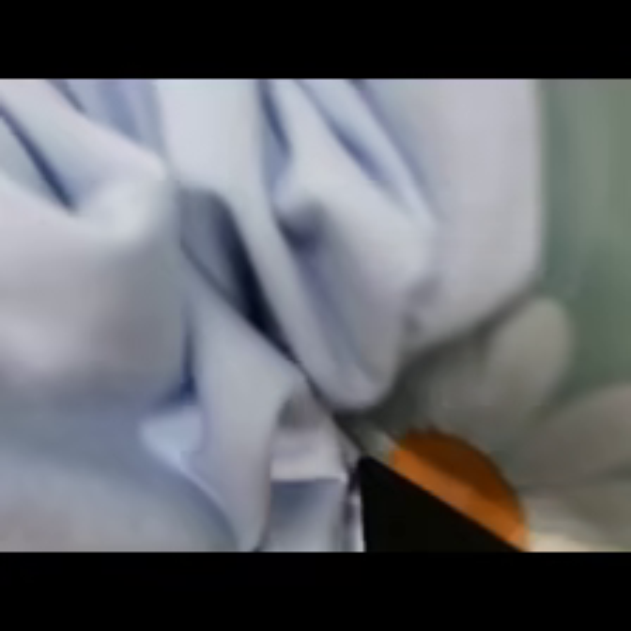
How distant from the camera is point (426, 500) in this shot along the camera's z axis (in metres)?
0.159

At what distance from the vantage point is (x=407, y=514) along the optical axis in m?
0.155

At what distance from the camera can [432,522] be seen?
0.146m

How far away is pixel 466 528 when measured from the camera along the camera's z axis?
14.2 centimetres

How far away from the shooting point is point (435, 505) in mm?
157

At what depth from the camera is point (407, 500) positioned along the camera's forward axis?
0.158m
